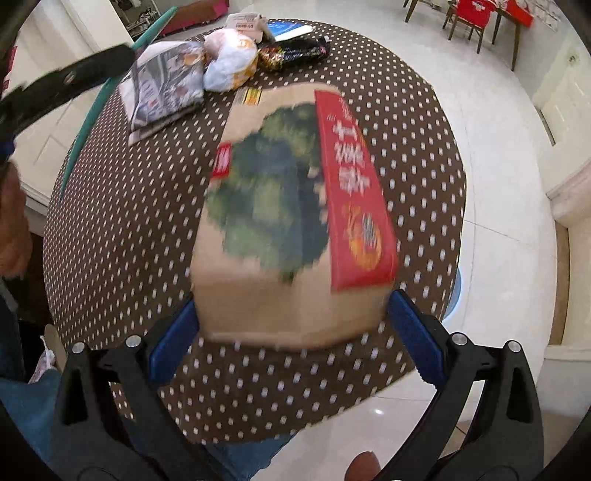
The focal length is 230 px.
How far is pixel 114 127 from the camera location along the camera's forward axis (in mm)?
207

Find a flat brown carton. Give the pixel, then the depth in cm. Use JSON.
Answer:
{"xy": [281, 207], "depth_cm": 11.0}

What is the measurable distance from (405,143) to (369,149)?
3.0 centimetres

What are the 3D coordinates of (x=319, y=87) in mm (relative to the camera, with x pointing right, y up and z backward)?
(17, 102, -142)

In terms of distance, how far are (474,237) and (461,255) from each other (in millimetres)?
127

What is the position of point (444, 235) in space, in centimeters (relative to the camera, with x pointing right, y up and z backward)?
(9.5, -0.4, -12.4)

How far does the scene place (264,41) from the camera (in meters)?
0.177

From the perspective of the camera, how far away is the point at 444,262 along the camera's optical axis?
0.118 m

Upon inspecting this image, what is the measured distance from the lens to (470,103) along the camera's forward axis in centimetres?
106.2

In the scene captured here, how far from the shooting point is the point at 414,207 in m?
0.131

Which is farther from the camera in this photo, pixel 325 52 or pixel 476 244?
pixel 476 244

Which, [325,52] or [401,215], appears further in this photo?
[325,52]

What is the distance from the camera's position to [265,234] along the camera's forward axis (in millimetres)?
105

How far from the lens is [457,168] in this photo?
5.36 inches

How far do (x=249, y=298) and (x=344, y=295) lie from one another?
0.136 ft

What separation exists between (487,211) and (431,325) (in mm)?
1190

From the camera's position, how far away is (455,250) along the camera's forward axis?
0.120 meters
